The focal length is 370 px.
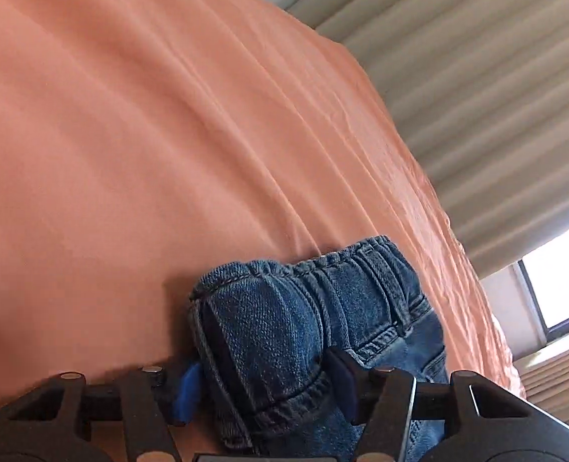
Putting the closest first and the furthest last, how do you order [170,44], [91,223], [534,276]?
[91,223] → [170,44] → [534,276]

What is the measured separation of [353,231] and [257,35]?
17.4 centimetres

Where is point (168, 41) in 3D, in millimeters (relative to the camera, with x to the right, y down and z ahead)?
(-55, -94, 160)

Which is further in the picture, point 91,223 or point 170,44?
point 170,44

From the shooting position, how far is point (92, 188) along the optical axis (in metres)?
0.096

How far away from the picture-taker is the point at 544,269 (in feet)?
4.916

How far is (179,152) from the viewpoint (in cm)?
13.4

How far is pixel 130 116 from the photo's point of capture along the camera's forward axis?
0.398 ft

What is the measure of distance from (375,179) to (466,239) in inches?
47.60

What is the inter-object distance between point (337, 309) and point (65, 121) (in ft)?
0.380

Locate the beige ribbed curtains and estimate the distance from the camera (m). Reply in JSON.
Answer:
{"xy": [515, 80], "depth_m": 1.125}

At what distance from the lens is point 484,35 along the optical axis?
1118 mm

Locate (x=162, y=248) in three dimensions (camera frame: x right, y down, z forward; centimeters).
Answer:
(-3.7, 0.5, 11.0)

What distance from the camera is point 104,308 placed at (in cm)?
8.8

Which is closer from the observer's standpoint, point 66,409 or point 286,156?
point 66,409

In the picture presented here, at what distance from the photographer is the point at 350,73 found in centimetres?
53.1

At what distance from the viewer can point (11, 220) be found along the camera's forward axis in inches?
2.82

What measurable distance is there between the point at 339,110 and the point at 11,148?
0.313m
